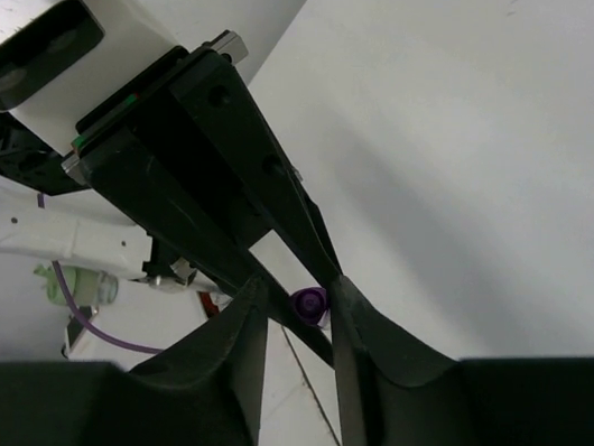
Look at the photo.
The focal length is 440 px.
**Is the gap between the camera and the spot at pixel (466, 249) smaller than 7 inches?**
No.

**Tell me if the spot at pixel (426, 235) is nearer to the camera than 9 inches.**
No.

**What's the z-distance of the spot at pixel (520, 0) from the camera?**
Approx. 18 inches.

**How far does the spot at pixel (302, 154) lie from the point of view of this shot?**
Approx. 26 inches.

**Depth of the spot at pixel (68, 46) from the viewer?**
Approx. 5 inches.

**What distance separates the spot at pixel (523, 291) from the spot at pixel (68, 46)?**
Approx. 16 inches.

**Tell me the distance from the camera to the spot at pixel (523, 291).**
Approx. 16 inches.

